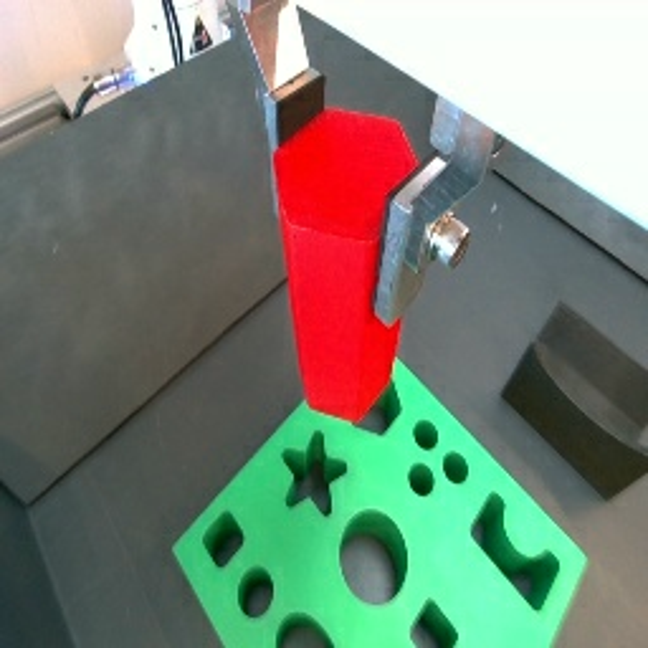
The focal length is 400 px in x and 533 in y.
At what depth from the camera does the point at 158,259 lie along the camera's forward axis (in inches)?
15.71

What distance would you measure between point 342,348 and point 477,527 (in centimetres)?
27.1

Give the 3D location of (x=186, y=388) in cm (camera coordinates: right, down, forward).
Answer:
(-13.8, 4.9, 41.8)

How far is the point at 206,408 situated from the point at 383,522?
0.196 metres

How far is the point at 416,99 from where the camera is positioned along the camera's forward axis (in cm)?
64.3

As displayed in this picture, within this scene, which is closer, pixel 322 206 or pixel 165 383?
pixel 322 206

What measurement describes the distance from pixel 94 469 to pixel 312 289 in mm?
339

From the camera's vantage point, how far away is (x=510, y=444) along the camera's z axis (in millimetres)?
392

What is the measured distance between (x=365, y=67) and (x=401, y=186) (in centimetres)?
53.6

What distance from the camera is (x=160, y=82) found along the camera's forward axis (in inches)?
15.35

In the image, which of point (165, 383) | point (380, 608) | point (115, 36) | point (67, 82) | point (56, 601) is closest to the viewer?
point (380, 608)

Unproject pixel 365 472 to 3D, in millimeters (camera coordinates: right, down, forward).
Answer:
(41, 90, 328)

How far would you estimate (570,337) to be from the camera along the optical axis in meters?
0.415

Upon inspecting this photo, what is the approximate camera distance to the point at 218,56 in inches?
16.41

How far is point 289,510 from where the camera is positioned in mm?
314

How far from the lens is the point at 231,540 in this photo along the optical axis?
0.341 meters

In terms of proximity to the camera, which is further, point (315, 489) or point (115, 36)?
point (115, 36)

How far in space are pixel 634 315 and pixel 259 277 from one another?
44.7 centimetres

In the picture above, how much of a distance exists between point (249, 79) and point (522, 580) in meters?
0.452

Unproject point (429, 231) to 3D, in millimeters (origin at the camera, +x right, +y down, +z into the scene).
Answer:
(32, -20, 111)

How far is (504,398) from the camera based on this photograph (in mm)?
412

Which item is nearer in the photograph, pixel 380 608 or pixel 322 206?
pixel 322 206

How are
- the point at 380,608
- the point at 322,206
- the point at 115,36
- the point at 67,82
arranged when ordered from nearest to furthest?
the point at 322,206 → the point at 380,608 → the point at 67,82 → the point at 115,36
